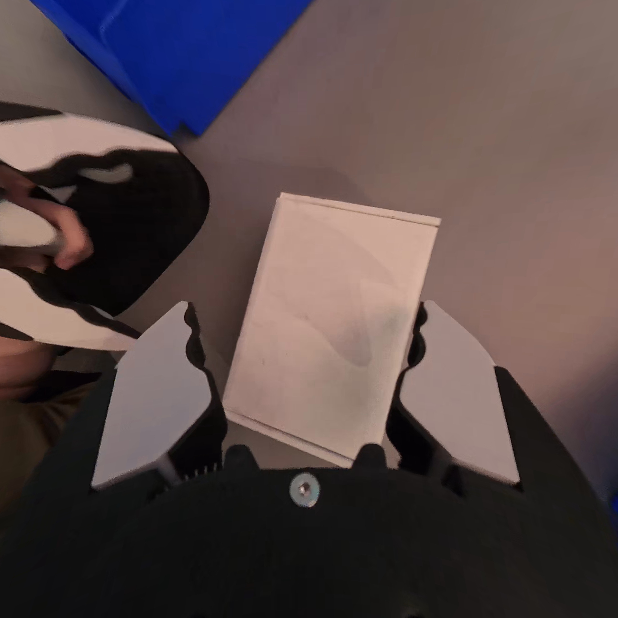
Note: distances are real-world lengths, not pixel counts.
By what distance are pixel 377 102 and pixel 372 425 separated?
253 millimetres

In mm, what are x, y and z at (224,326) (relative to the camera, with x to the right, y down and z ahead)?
(-76, 16, 236)

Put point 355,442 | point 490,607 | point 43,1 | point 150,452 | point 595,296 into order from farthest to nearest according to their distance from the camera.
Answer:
point 43,1
point 595,296
point 355,442
point 150,452
point 490,607

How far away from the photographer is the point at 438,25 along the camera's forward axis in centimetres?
21.2

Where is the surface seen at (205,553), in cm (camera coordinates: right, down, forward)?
(-1.7, 4.0, 4.2)

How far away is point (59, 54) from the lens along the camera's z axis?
0.301 metres

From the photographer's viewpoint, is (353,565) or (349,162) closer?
(353,565)

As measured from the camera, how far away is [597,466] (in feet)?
0.562

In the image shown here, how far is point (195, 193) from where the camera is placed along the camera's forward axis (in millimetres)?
235

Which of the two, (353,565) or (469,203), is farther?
(469,203)

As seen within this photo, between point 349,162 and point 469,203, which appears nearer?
point 469,203

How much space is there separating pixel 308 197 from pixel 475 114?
0.156 m

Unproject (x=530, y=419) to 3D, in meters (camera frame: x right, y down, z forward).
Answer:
(0.058, 0.029, 0.068)

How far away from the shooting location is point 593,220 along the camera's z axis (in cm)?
18.1

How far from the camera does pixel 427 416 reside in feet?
0.223

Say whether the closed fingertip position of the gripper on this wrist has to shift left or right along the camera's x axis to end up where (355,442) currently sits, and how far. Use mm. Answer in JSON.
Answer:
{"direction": "right", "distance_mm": 28}

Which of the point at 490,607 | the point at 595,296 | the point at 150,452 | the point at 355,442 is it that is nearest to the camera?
the point at 490,607

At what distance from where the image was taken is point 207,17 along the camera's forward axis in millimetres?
186

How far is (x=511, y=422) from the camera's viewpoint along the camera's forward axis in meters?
0.067

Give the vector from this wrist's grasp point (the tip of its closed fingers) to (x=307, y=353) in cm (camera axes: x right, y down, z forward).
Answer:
(0.1, 3.4, 1.6)

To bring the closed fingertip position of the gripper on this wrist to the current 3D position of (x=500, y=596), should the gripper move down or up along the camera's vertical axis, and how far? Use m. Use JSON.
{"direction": "down", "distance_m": 0.049}

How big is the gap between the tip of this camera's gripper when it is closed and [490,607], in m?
0.122

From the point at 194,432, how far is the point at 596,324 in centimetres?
25.1

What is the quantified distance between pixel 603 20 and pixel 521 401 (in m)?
0.303

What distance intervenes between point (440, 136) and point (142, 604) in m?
0.279

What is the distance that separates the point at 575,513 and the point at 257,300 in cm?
15.5

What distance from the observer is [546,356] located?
0.596 feet
